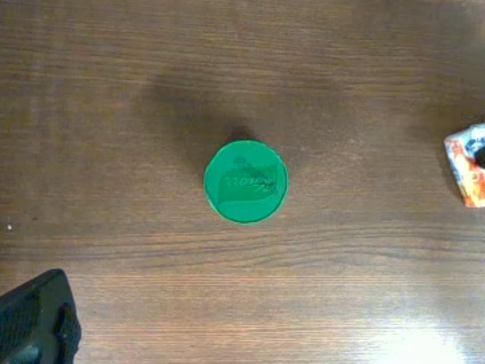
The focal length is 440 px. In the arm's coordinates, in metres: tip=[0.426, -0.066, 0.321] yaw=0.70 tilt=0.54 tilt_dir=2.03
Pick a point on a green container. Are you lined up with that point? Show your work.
Green container: pixel (245, 178)
Going straight down, the gripper lands at: (245, 200)
Offset right in the image ≈ 0.000 m
Offset up in the image ≈ 0.017 m
Image right, in the arm's axes = (cos(yaw), sin(yaw)) = (cos(0.70), sin(0.70)) = (0.765, 0.644)
Image up, in the arm's axes = (-sin(yaw), cos(yaw)) = (-0.644, 0.765)
Move = offset right × image right + offset up × image up = 0.000 × (0.765, 0.644) + 0.017 × (-0.644, 0.765) = (-0.011, 0.013) m
Goal = tip + move = (0.426, -0.066) + (-0.011, 0.013) = (0.415, -0.053) m
Distance to move = √((-0.011)² + 0.013²) = 0.017 m
Lined up (within 0.02 m)? 0.017 < 0.02, so yes
